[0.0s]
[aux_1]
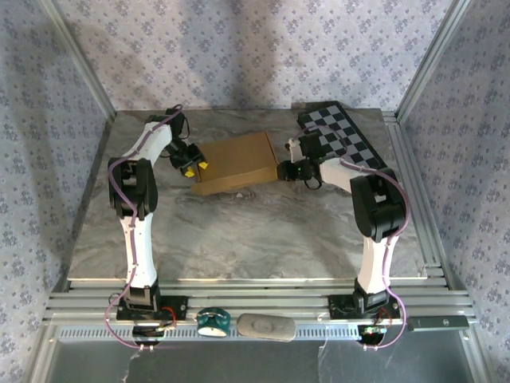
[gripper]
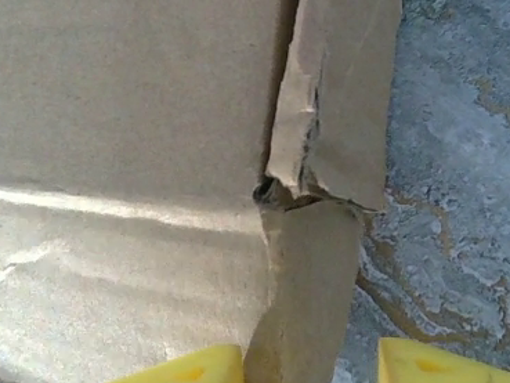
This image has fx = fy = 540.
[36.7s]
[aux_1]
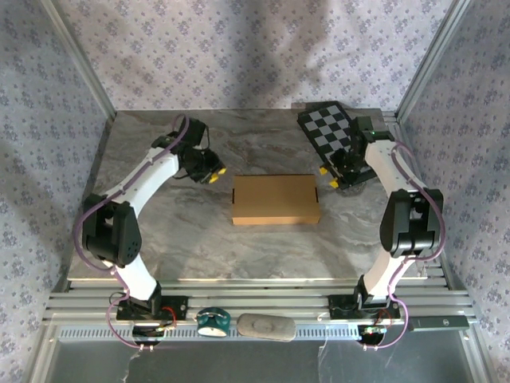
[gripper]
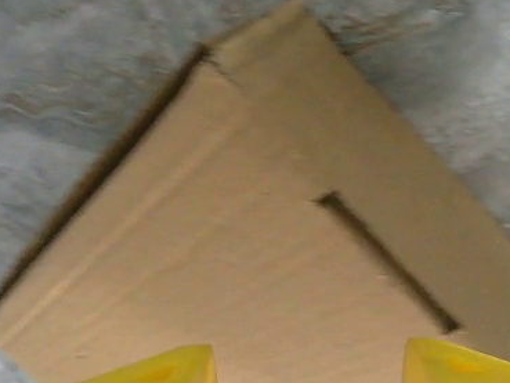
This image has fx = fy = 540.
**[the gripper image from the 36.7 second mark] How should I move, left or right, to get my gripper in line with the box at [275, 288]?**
Looks like left.

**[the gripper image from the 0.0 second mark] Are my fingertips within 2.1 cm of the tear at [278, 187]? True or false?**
false

